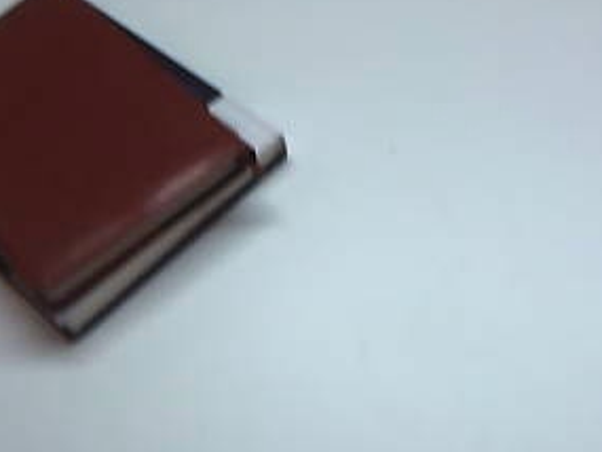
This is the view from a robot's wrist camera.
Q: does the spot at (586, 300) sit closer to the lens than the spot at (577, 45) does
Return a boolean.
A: True
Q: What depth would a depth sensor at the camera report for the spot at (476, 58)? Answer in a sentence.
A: From the viewpoint of this photo, the spot at (476, 58) is 622 millimetres away.
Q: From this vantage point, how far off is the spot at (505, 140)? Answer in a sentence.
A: Seen from the camera, the spot at (505, 140) lies at a depth of 578 millimetres.
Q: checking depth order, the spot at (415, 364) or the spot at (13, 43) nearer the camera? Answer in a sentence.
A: In this photo, of the spot at (415, 364) and the spot at (13, 43), the one closer to the camera is the spot at (415, 364).
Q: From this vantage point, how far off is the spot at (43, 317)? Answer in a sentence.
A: The camera sees the spot at (43, 317) at a depth of 567 millimetres.
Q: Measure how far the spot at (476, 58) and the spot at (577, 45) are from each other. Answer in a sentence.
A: A straight line from the spot at (476, 58) to the spot at (577, 45) would be 63 millimetres long.
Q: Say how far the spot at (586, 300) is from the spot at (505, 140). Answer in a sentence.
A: A straight line from the spot at (586, 300) to the spot at (505, 140) would be 119 millimetres long.
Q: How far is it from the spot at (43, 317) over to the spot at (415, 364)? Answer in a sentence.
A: A straight line from the spot at (43, 317) to the spot at (415, 364) would be 223 millimetres long.
